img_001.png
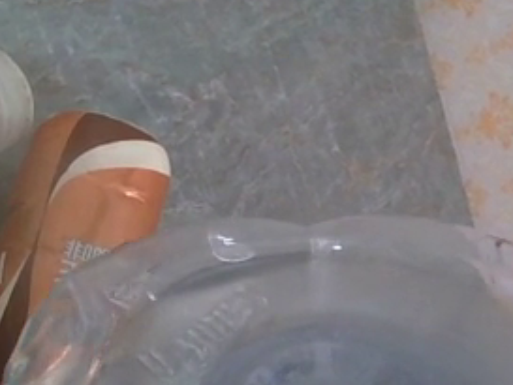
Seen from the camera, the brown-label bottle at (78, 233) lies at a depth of 27 centimetres.
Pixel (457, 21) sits 78 centimetres from the camera.
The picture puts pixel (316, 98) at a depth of 54 centimetres.
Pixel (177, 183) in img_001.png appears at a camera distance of 40 centimetres.
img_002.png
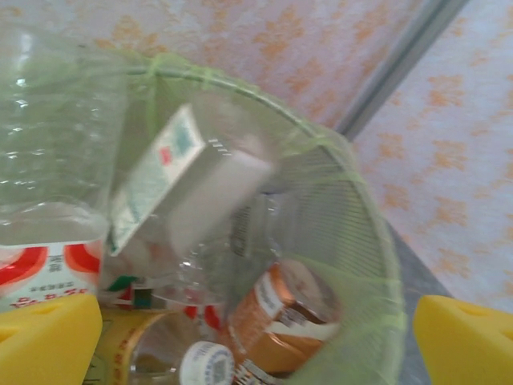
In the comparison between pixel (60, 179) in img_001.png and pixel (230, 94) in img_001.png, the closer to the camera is pixel (60, 179) in img_001.png.
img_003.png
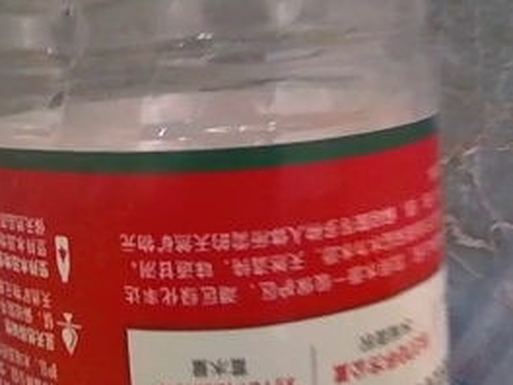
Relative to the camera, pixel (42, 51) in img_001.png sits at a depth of 36 centimetres.
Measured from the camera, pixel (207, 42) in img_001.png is 46 centimetres away.
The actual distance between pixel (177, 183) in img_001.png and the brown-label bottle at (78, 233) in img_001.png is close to 13 centimetres.
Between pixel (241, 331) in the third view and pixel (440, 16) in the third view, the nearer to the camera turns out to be pixel (241, 331) in the third view.
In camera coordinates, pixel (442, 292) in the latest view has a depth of 10 centimetres.
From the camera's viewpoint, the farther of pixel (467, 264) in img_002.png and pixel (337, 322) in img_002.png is pixel (467, 264) in img_002.png.
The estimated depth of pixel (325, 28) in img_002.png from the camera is 32 centimetres.
